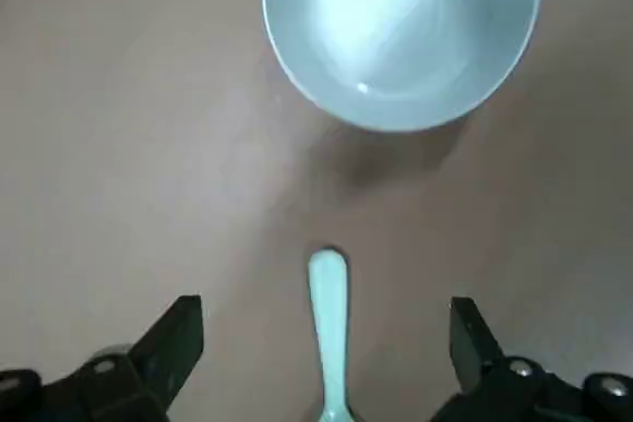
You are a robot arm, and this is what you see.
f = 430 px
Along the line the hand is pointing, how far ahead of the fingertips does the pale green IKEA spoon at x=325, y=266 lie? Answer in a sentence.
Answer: The forward offset of the pale green IKEA spoon at x=325, y=266 from the gripper's fingertips along the gripper's axis is 9.5 cm.
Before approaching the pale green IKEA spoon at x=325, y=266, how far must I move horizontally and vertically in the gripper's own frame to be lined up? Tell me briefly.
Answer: Shift 0.9 cm left and 2.2 cm down.
